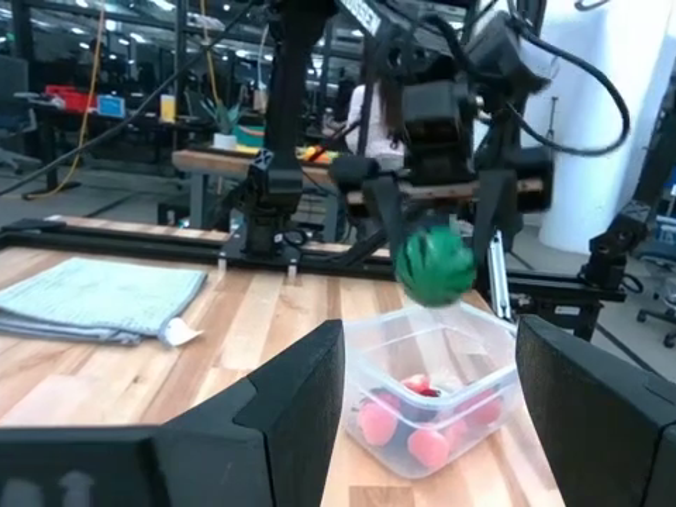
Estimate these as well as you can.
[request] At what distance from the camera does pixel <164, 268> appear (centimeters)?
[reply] 67.4
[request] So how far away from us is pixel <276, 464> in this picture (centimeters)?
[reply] 6.2
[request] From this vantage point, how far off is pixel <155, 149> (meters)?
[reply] 4.461
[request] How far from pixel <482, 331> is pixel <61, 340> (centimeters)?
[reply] 42.3
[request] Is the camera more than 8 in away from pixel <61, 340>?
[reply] yep
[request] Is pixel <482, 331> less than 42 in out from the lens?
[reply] yep
